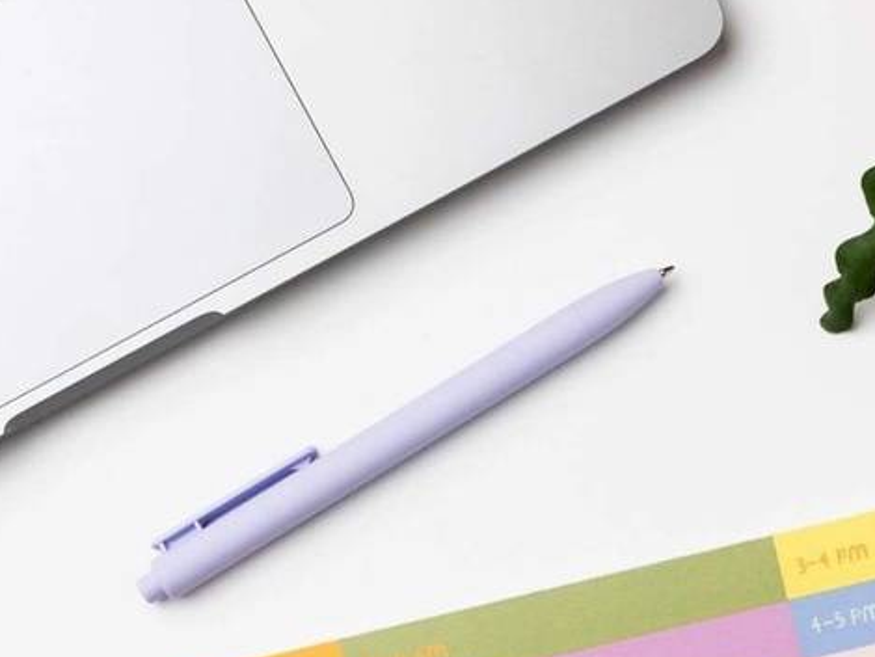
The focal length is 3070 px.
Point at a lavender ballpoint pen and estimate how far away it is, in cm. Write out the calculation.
Pixel: (382, 443)
Edge pixels: (140, 589), (669, 272)
Size in the image = √((669 - 140)² + (589 - 272)²) = 617 px
Physical size ≈ 13.9 cm
Depth = focal length × physical size / size in the image = 3070 × 13.9 / 617 = 69.2 cm
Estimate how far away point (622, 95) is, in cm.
68.2
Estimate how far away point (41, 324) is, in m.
0.675
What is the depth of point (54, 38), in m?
0.674
